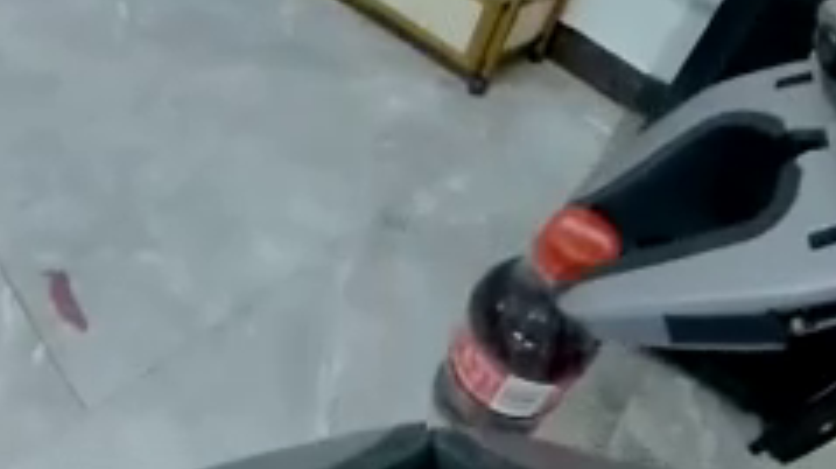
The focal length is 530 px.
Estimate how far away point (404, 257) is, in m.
0.682
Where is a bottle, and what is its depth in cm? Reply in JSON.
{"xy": [515, 358], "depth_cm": 19.3}
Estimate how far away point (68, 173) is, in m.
0.625
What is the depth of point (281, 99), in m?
0.852
